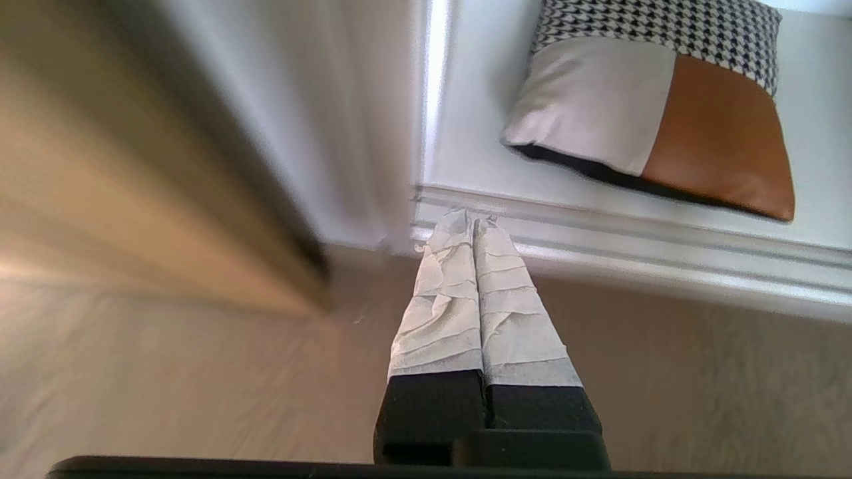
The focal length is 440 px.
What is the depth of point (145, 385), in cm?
67.0
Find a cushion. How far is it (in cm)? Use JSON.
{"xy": [643, 110], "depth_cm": 60.8}
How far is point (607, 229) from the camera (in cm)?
70.9
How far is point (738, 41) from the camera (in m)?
0.655
